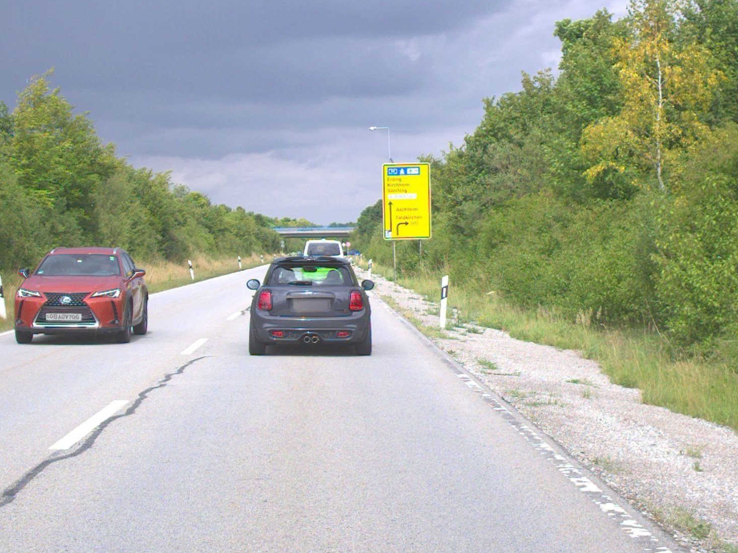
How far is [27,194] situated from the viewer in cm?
5740

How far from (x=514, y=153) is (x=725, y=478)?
179 feet

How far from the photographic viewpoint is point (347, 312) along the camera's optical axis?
23199 millimetres

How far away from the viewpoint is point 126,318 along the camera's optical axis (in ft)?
91.6

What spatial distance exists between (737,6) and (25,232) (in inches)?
924

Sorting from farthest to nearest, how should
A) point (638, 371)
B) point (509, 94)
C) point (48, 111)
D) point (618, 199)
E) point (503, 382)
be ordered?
point (509, 94) > point (48, 111) > point (618, 199) > point (638, 371) > point (503, 382)

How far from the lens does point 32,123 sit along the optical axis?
70420 mm

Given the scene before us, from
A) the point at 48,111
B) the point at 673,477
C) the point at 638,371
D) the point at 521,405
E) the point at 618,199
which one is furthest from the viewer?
the point at 48,111

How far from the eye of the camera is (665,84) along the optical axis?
36532 mm

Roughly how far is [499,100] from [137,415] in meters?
58.4

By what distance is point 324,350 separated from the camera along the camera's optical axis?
24.5 metres

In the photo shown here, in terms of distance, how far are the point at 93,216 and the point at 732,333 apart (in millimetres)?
47783

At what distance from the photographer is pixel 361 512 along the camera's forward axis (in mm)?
9764

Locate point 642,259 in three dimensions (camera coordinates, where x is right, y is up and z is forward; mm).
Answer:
(4890, 305, 30956)

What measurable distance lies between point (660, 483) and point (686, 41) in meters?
32.9

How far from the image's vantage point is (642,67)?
36176mm

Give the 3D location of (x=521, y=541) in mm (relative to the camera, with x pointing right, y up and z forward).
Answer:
(780, -1346, 8858)

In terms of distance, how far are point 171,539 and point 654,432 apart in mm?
7423

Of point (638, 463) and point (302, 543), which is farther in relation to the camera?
point (638, 463)

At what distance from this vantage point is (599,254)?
1425 inches

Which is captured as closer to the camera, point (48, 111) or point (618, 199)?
point (618, 199)

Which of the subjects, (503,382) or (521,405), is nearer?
(521,405)

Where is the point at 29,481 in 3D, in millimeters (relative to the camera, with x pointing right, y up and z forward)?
(-2143, -1287, 10870)
